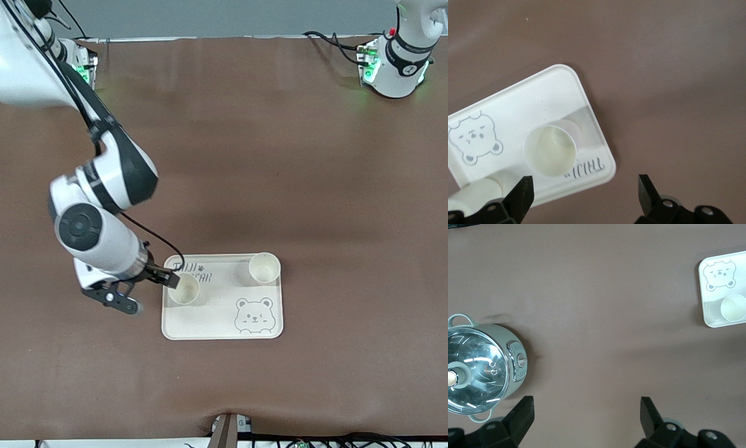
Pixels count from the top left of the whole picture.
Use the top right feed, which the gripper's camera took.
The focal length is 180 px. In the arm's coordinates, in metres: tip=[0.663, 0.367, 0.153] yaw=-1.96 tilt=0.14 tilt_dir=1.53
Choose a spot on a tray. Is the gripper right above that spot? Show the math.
Tray: at (541, 98)
Spot straight below the gripper: (602, 133)
Gap right in the picture: about -0.105 m
Gap up in the picture: about 0.060 m
Picture right, in the arm's axes = (cos(yaw), sin(yaw)) = (cos(-1.96), sin(-1.96)) = (-0.379, -0.925)
Picture up, in the arm's axes = (-sin(yaw), cos(yaw)) = (0.925, -0.379)
Move = gap right * picture right + gap up * picture up = -0.105 * (-0.379, -0.925) + 0.060 * (0.925, -0.379) = (0.095, 0.074) m
Target = tip + move = (0.663, 0.367) + (0.095, 0.074) = (0.758, 0.441) m
Distance to move = sqrt(0.095^2 + 0.074^2) = 0.120 m
Lined up (within 0.02 m)? 0.120 >= 0.02, so no
